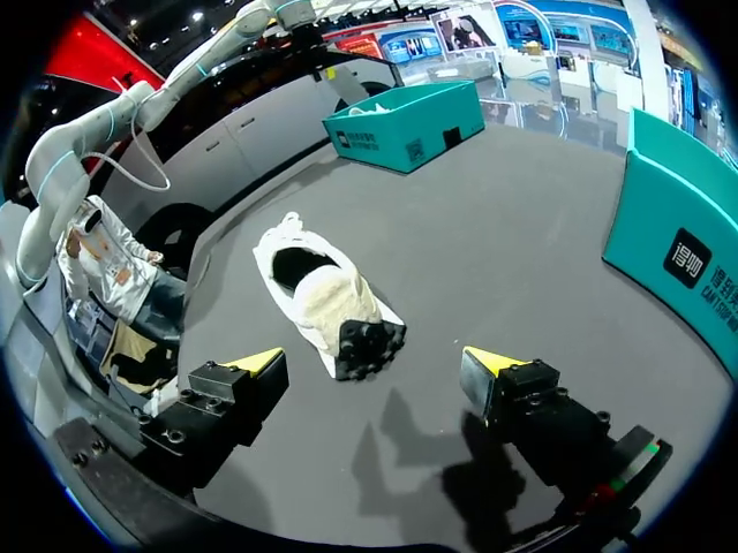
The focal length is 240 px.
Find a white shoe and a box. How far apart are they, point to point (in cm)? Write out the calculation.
White shoe: pixel (318, 288), depth ≈ 17.0 cm
Box: pixel (434, 115), depth ≈ 44.1 cm
Offset across the image ≈ 37.9 cm
Depth offset = 44.1 − 17.0 = 27.1 cm
Distance = √(offset across the image² + depth offset²) = √(37.9² + 27.1²) = 46.6 cm
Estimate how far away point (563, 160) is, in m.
0.34
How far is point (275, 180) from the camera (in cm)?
87.8
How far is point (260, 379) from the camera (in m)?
0.09
